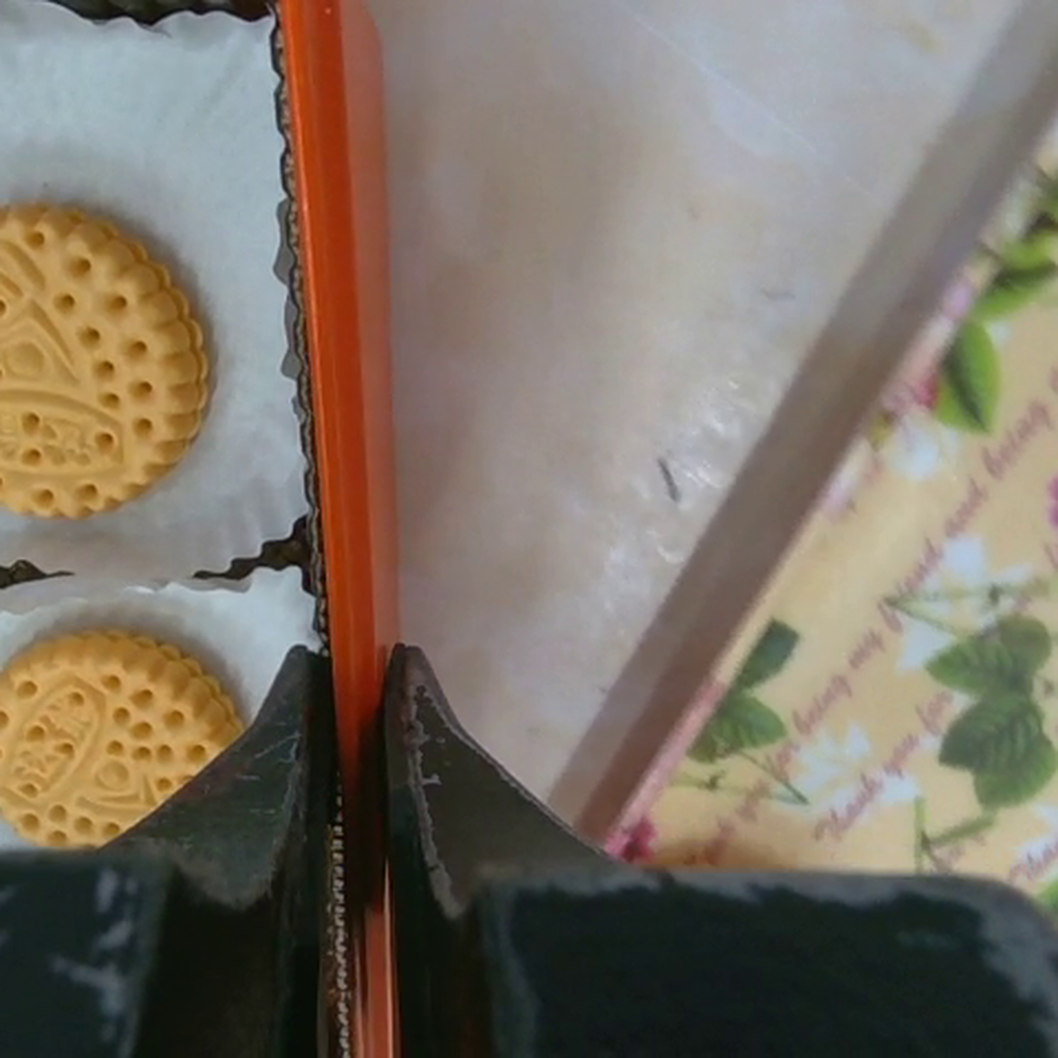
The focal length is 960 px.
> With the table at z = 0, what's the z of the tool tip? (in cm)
1.9
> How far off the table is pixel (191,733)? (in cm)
1.7
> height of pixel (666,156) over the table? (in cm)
0.0
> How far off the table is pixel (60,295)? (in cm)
1.5
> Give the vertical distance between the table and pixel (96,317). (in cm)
1.6
